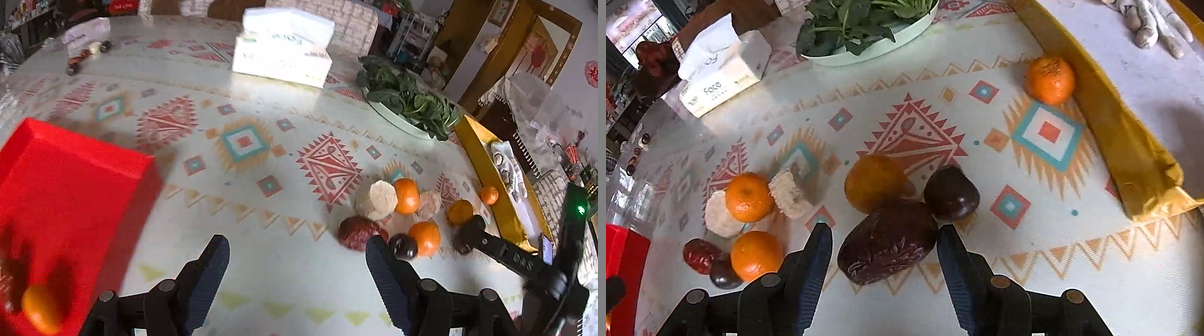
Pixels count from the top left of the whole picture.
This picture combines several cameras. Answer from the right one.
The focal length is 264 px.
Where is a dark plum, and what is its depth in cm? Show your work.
Location: (951, 193)
Endpoints: (936, 171), (965, 218)
Size in pixels = sqrt((965 - 936)^2 + (218 - 171)^2) = 55 px
Real size ≈ 2.7 cm
Depth = focal length * real size / size in pixels = 264 * 2.7 / 55 = 13.0 cm
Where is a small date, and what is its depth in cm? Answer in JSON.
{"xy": [700, 254], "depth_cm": 15.2}
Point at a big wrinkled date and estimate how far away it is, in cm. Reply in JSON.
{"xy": [887, 247], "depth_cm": 10.7}
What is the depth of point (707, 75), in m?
0.29
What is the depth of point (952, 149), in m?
0.16
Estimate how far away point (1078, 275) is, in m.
0.09
